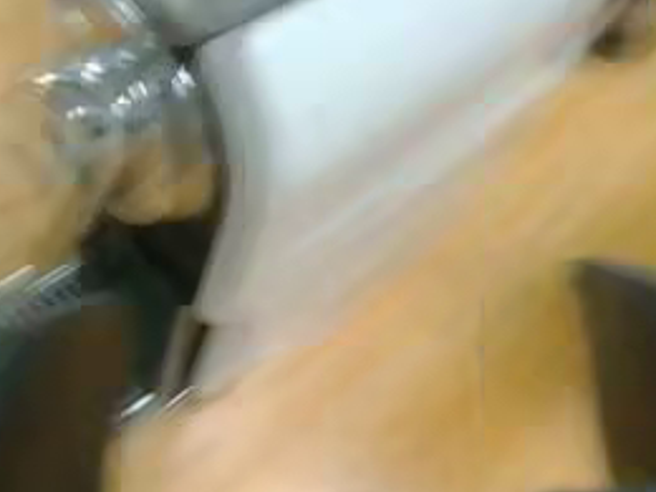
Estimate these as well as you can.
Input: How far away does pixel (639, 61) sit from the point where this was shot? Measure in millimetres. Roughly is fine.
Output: About 583 mm.
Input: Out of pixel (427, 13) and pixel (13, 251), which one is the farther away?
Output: Pixel (13, 251), it's more distant.
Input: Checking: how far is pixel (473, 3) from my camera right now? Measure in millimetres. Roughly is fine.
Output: About 238 mm.
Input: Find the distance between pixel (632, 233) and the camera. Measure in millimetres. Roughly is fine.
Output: Pixel (632, 233) sits about 492 mm away.
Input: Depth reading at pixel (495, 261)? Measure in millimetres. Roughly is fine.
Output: Roughly 447 mm from the viewpoint.
